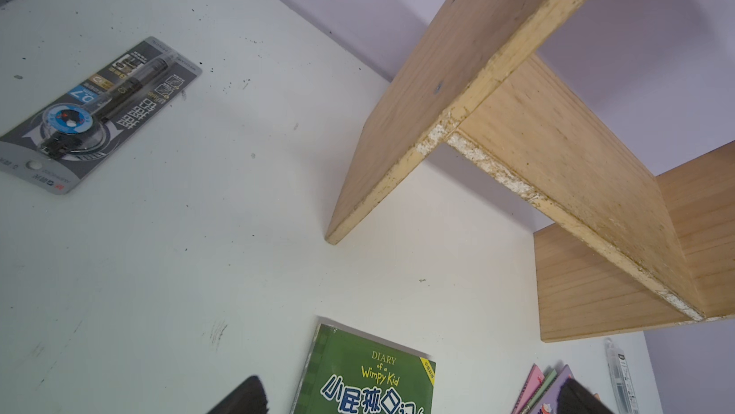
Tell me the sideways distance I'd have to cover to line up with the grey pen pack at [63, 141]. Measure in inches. left: 11.5
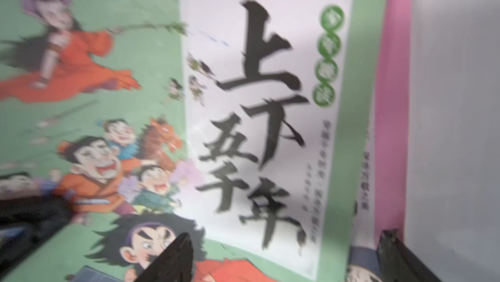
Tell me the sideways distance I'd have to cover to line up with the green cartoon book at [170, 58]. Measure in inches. left: 2.1
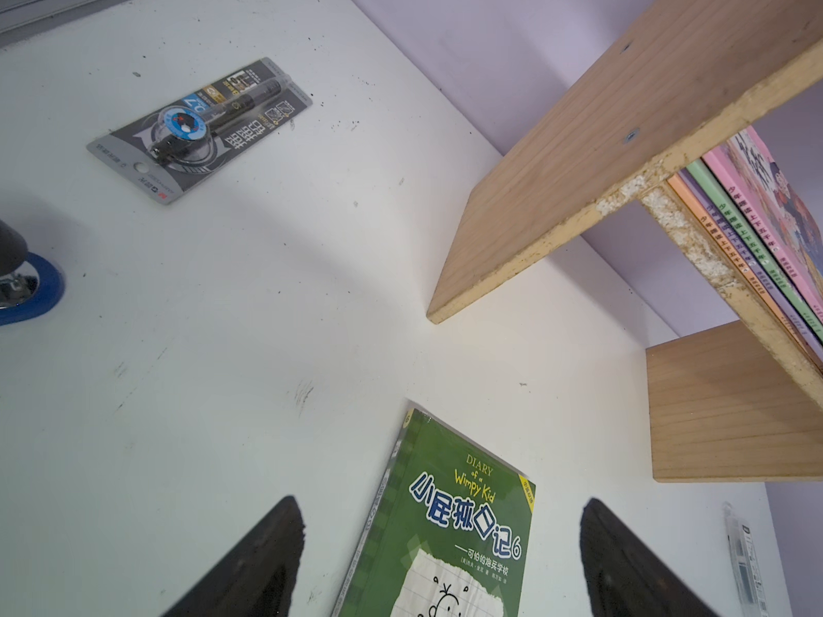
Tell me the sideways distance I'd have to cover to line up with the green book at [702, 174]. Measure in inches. right: 5.3
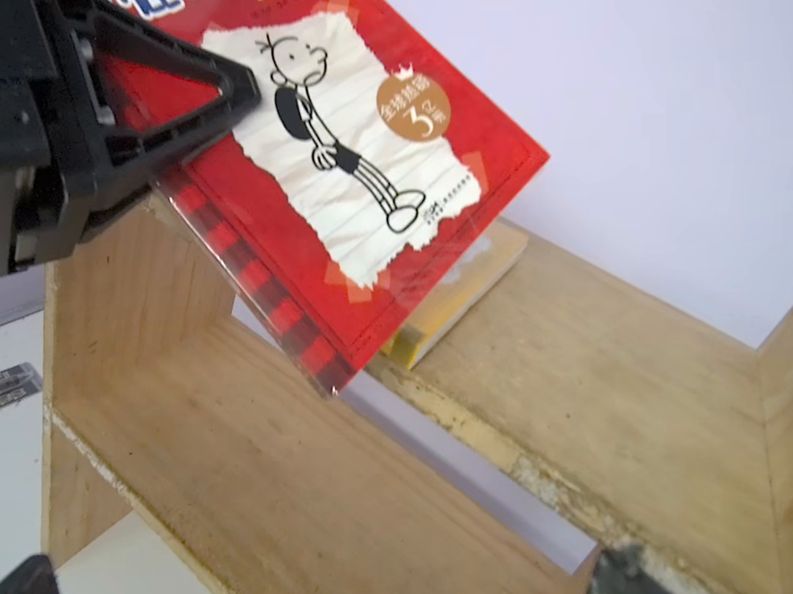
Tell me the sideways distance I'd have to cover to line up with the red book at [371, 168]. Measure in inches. right: 0.8
